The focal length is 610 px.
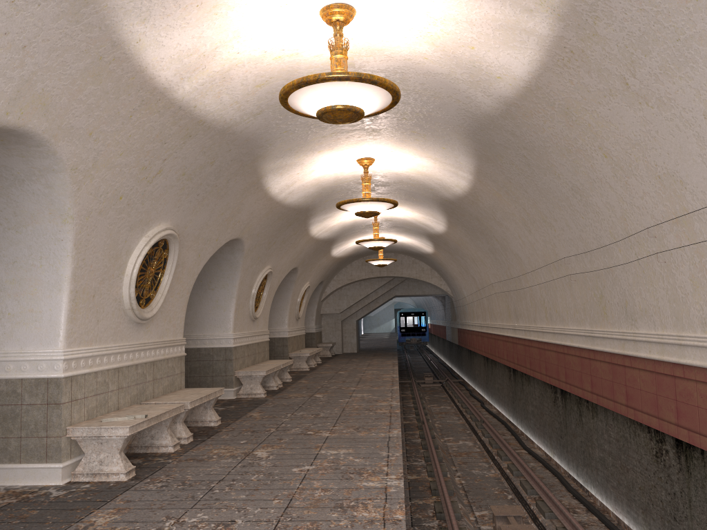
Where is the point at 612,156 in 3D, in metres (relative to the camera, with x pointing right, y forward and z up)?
(2.30, 5.42, 0.96)

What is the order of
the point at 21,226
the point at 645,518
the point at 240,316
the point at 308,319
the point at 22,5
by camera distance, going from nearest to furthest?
the point at 22,5
the point at 21,226
the point at 645,518
the point at 240,316
the point at 308,319

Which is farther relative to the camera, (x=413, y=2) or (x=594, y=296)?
(x=594, y=296)

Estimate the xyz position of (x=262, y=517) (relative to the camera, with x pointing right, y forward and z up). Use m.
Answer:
(-0.67, 4.51, -1.86)

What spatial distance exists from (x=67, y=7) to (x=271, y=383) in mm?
9946

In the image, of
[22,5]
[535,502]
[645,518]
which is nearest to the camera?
[22,5]

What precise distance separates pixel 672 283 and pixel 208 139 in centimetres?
486

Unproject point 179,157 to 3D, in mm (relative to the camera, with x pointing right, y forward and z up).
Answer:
(-1874, 6607, 1159)

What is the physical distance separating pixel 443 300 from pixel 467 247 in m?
16.1

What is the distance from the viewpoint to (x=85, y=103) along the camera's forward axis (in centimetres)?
473

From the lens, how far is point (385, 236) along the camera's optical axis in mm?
19280

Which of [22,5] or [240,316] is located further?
[240,316]

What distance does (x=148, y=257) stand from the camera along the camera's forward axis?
7232 millimetres

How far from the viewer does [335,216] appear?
14215 mm

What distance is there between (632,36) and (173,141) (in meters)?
4.28

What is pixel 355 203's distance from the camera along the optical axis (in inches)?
375

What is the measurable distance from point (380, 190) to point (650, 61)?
8.38 m

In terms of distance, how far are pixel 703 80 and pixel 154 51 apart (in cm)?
391

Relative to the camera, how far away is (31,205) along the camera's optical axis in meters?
5.38

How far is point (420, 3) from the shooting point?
4.91 metres

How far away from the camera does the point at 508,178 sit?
27.0ft

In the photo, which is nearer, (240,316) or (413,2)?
(413,2)

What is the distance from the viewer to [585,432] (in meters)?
8.48
